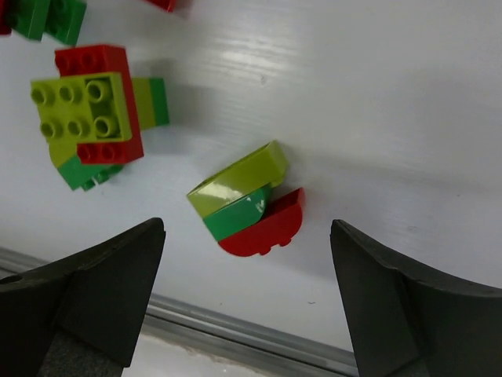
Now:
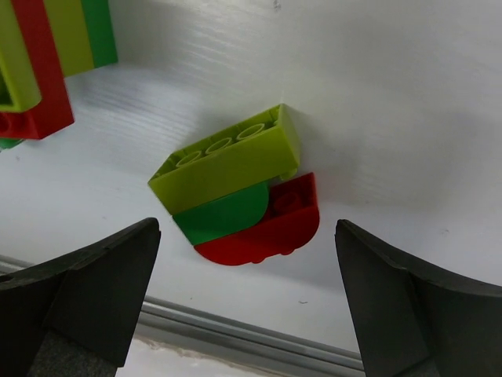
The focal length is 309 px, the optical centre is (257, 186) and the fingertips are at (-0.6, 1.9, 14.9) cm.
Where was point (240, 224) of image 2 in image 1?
[247, 221]
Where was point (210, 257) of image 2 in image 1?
[229, 250]
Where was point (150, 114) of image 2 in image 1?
[190, 155]
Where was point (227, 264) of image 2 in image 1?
[242, 255]
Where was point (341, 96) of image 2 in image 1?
[312, 132]
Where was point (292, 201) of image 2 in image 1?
[285, 205]
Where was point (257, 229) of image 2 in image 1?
[260, 225]
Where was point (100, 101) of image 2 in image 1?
[158, 149]
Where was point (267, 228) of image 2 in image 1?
[267, 223]
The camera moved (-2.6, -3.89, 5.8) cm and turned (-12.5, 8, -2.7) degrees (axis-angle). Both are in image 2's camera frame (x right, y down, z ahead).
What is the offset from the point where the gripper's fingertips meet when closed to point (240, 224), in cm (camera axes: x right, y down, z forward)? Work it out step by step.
Match in image 1: (247, 221)
Lens distortion: small
Without the rotation = (247, 221) rotated by (12.5, -8, 2.7) degrees = (203, 152)
Parallax in y = 152 − 224 = -72 px
Pixels from centre = 152 − 186 = -34 px
Depth = (focal length × move down − pixels from centre × move ahead) ÷ parallax = (309 × (-3.89) − (-34) × 5.8) ÷ (-72) = (-1202.01 − (-197.2)) ÷ (-72) = -1004.81 ÷ (-72) = 14.0 cm
Right of the camera = (x − centre x) × depth ÷ focal length = (240 − 257) × 14.0 ÷ 309 = -0.8 cm
Down from the camera = (y − centre y) × depth ÷ focal length = (224 − 186) × 14.0 ÷ 309 = 1.7 cm
Offset = (right, down, depth) − fingertips = (-0.8, 1.7, 14.0) − (-0.6, 1.9, 14.9) = (-0.2, -0.2, -0.9) cm
Between the fingers? yes
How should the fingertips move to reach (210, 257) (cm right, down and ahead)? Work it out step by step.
Match in image 1: (229, 250)
Lens distortion: small
Without the rotation = (229, 250) rotated by (12.5, -8, 2.7) degrees = (184, 180)
Parallax in y = 180 − 257 = -77 px
Pixels from centre = 180 − 186 = -6 px
Depth = (focal length × move down − pixels from centre × move ahead) ÷ parallax = (309 × (-3.89) − (-6) × 5.8) ÷ (-77) = (-1202.01 − (-34.8)) ÷ (-77) = -1167.21 ÷ (-77) = 15.2 cm
Right of the camera = (x − centre x) × depth ÷ focal length = (210 − 257) × 15.2 ÷ 309 = -2.3 cm
Down from the camera = (y − centre y) × depth ÷ focal length = (257 − 186) × 15.2 ÷ 309 = 3.5 cm
Offset = (right, down, depth) − fingertips = (-2.3, 3.5, 15.2) − (-0.6, 1.9, 14.9) = (-1.7, 1.6, 0.3) cm
Between the fingers? maybe
